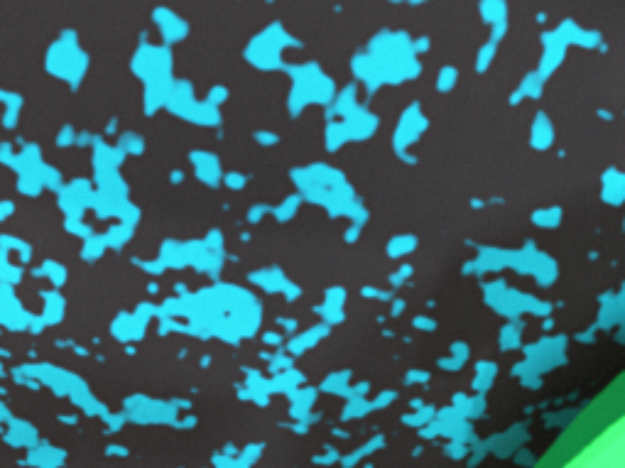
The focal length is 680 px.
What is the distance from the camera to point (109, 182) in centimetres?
11.0

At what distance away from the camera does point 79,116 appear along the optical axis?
103 mm

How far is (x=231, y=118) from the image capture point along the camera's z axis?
10.5cm

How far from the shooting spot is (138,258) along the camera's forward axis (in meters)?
0.12

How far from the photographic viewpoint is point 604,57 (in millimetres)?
101

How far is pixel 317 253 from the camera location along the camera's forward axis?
0.385 ft

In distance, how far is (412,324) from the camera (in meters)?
0.12

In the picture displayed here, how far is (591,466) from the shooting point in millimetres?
142

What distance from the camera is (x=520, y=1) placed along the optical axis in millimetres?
96
